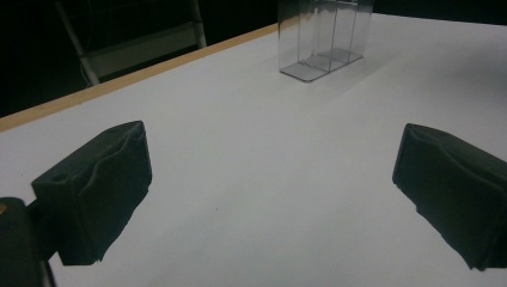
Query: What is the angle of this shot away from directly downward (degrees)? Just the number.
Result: 52
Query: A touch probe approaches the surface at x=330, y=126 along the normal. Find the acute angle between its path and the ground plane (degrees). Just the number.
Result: 90
